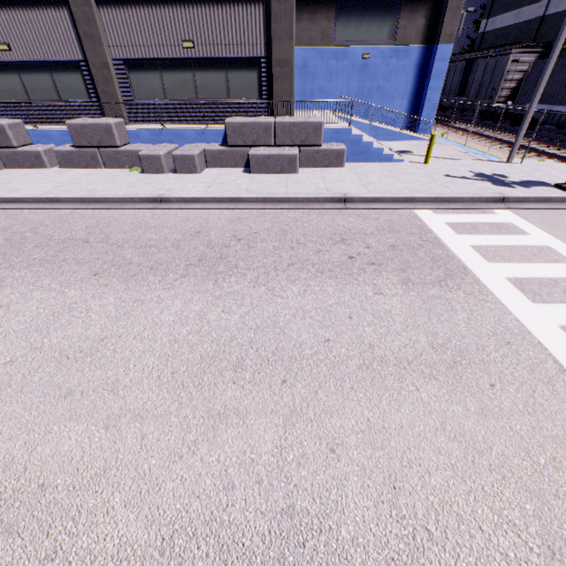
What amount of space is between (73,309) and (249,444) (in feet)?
13.3

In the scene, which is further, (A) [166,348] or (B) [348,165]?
(B) [348,165]

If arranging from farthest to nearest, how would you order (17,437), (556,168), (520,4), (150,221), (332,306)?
(520,4), (556,168), (150,221), (332,306), (17,437)

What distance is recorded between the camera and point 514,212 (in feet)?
28.0

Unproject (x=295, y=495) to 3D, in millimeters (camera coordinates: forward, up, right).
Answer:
(2717, -2042, 123)

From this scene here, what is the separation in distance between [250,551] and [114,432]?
1929mm

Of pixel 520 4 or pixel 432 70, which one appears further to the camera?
pixel 520 4

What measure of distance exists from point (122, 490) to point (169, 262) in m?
4.46

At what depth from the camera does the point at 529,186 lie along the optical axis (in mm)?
9797

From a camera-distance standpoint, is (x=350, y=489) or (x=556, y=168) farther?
(x=556, y=168)

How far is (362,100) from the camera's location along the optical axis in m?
20.0

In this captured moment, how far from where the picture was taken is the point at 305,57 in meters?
18.7

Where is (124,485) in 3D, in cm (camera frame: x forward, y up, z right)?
(280, -200, -157)

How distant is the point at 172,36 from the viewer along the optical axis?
11.9m

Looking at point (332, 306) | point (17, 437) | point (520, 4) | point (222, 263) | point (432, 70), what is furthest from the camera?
point (520, 4)

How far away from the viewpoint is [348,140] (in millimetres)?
12453

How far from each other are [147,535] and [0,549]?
1.23 metres

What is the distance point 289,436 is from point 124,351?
2.74 m

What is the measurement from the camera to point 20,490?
278cm

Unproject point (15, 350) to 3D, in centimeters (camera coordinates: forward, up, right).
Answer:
(425, -102, -401)

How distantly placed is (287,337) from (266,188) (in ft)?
22.4

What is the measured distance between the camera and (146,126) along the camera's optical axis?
43.3ft

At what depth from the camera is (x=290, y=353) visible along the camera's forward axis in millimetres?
4156
